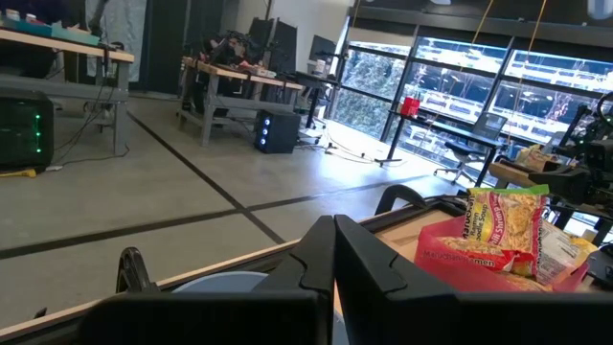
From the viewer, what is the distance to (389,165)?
459.1 cm

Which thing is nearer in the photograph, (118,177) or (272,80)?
(118,177)

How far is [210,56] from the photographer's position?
11.457 feet

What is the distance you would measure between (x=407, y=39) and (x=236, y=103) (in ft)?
9.662

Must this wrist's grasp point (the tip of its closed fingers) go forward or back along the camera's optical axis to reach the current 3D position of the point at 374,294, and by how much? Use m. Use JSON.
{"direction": "back", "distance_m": 0.046}

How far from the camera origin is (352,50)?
538.9 cm

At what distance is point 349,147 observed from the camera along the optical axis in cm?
468.4

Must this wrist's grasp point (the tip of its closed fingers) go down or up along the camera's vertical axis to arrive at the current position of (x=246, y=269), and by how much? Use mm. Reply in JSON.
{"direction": "down", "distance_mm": 91}

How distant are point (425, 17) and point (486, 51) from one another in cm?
101.8

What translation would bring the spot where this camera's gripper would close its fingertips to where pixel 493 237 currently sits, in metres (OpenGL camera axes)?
(0.279, -0.077, -0.371)

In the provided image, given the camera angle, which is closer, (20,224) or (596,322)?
(596,322)

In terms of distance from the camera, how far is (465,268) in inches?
16.36

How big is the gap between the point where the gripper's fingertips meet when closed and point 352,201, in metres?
2.919

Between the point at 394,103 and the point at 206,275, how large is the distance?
4988mm

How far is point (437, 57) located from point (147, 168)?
4082mm

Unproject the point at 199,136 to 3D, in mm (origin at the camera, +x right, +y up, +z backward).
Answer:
(-1322, 473, -3766)

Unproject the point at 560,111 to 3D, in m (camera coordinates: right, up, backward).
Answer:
(2.969, 0.752, -3.611)

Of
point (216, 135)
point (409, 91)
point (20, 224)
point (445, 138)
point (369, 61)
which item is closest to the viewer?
point (20, 224)

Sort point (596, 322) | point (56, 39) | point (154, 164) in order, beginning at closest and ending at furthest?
point (596, 322)
point (56, 39)
point (154, 164)

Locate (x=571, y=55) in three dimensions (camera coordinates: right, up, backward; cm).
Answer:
(301.3, 138.0, -351.9)

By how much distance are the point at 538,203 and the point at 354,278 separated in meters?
0.509

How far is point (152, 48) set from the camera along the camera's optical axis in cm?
477.4

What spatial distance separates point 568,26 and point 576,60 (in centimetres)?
39.5

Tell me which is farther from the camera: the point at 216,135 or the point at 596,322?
the point at 216,135

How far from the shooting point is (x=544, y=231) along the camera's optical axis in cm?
52.6

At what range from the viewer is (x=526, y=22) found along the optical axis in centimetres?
372.5

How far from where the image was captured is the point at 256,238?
202.1cm
